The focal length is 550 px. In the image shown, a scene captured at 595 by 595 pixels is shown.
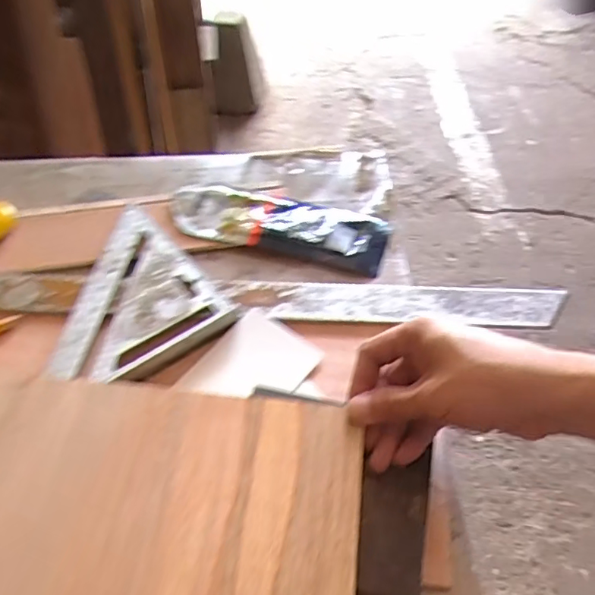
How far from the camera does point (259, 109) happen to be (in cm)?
200.6

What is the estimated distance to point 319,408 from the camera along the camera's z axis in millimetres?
361

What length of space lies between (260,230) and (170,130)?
111.7 cm

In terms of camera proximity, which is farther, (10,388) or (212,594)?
(10,388)

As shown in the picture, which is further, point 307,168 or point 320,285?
point 307,168

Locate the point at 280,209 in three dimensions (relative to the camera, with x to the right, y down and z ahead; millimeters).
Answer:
(-16, -84, 527)

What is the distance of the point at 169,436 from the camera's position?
0.349 meters

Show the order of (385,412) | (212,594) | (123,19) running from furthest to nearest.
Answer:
(123,19) → (385,412) → (212,594)

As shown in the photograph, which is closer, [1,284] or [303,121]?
[1,284]

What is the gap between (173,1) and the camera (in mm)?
1398

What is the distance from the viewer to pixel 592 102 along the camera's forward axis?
6.740 ft

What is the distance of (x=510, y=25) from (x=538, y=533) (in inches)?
88.91

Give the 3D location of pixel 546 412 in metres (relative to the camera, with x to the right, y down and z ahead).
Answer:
(0.135, 0.062, 0.301)

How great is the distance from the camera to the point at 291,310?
44.3 cm

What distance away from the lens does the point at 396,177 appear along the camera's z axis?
1764mm

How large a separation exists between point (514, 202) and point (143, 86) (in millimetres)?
1124

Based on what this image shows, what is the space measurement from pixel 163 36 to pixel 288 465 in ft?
4.424

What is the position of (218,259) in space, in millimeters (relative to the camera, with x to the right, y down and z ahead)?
(-71, -34, 498)

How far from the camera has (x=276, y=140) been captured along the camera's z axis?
1.908 meters

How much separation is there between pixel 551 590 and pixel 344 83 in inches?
71.21

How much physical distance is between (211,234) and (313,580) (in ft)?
1.019

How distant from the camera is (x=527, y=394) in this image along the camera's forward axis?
299 millimetres

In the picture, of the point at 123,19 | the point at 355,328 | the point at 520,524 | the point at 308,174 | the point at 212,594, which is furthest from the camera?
the point at 123,19
